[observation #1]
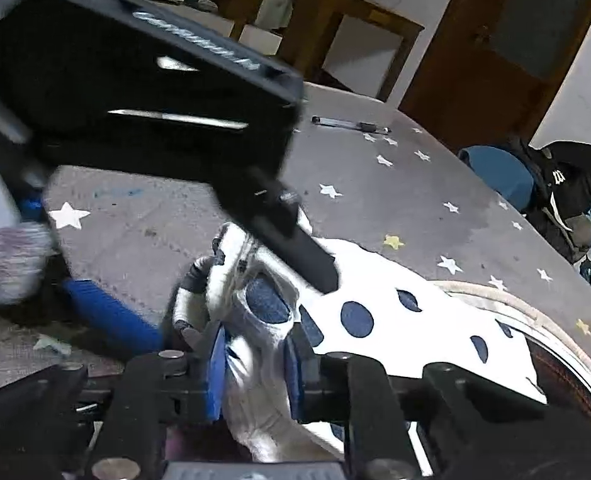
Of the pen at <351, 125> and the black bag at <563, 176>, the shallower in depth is the pen.
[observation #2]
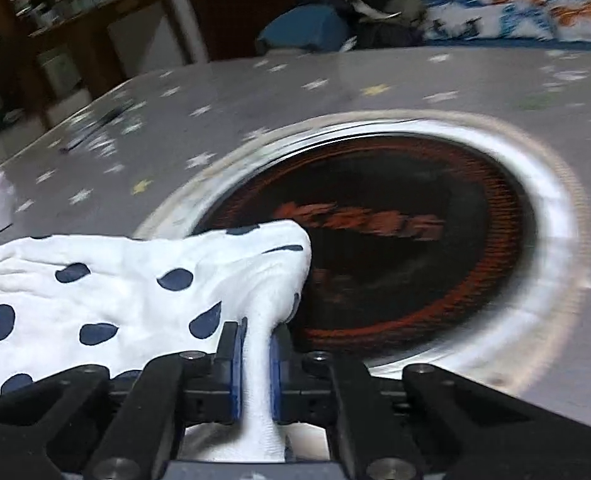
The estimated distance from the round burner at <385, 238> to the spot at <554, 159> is 14 cm.
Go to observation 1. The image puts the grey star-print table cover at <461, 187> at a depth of 61 cm.
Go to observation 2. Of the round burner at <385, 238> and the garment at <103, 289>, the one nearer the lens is the garment.
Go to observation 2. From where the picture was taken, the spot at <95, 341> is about 19 cm away.
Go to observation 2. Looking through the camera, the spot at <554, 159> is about 29 cm away.
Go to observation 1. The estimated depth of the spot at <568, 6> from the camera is 195 cm.
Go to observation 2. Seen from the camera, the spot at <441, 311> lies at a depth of 23 cm.
